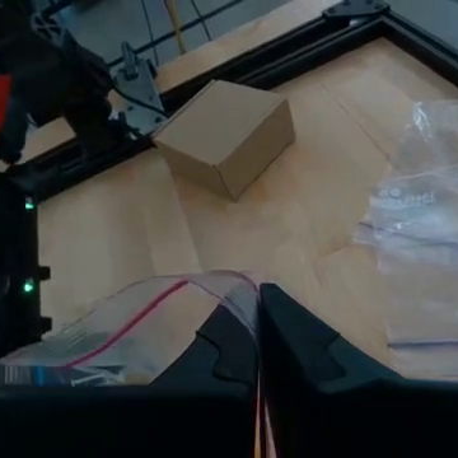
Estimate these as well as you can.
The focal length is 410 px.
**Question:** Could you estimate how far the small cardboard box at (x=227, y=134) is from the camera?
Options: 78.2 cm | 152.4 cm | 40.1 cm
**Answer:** 40.1 cm

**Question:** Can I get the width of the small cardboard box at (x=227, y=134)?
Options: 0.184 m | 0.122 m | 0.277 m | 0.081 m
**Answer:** 0.122 m

